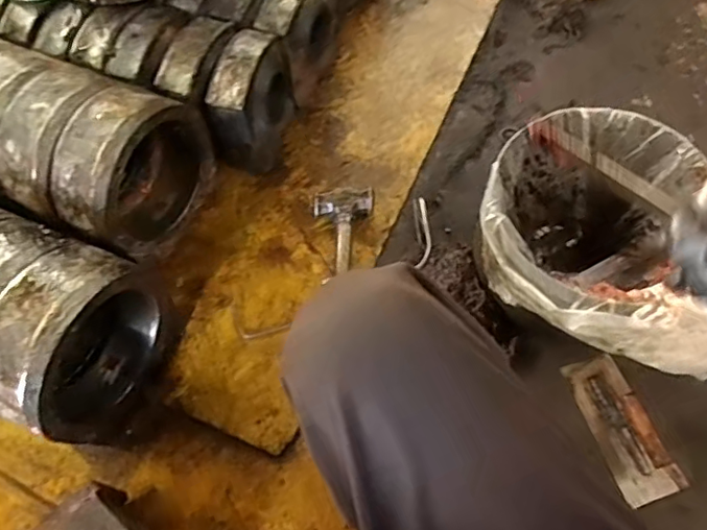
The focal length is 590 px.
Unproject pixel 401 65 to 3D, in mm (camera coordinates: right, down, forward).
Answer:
(88, -368, 1084)

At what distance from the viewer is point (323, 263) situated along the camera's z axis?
905 mm

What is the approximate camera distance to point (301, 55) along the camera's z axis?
37.59 inches

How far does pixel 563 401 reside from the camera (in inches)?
31.21

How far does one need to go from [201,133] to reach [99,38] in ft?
0.706

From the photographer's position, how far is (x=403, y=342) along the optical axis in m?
0.354

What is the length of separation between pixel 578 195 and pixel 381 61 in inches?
17.66

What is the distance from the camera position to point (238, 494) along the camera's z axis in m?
0.765

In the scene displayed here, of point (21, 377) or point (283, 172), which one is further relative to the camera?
point (283, 172)

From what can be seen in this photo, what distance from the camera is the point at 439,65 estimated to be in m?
1.079

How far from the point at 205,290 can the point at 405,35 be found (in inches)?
24.31

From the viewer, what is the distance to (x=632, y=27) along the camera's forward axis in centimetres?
112.1

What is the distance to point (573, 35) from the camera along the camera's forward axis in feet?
3.646

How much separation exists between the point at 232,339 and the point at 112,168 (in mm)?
288

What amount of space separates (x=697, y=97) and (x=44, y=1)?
3.641 feet

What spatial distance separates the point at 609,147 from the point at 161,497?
752mm

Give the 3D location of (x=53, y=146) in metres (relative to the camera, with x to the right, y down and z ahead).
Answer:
(-0.381, -0.151, 0.749)

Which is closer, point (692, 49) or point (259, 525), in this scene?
point (259, 525)

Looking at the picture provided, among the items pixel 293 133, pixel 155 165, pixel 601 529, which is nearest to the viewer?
pixel 601 529

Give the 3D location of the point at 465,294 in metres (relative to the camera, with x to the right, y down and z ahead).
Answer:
(0.158, 0.042, 0.831)

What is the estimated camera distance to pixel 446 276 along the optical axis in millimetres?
847

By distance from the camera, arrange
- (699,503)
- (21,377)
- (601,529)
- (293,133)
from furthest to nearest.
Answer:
(293,133), (699,503), (21,377), (601,529)
